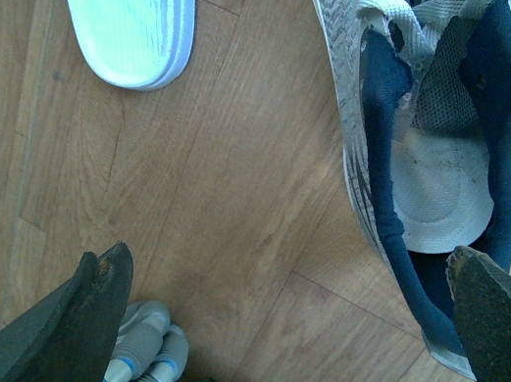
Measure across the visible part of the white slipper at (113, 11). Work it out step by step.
Real span ~ 8.2 cm
Edges: (70, 11), (194, 11)
Span in pixels = 194 - 70 = 124 px
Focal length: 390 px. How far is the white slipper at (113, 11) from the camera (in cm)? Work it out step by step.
Depth = focal length * real span / span in pixels = 390 * 8.2 / 124 = 25.8 cm
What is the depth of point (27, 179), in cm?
34.2
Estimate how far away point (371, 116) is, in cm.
12.3
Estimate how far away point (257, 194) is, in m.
0.28
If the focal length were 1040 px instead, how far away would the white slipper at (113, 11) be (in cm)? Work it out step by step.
Depth = focal length * real span / span in pixels = 1040 * 8.2 / 124 = 68.8 cm
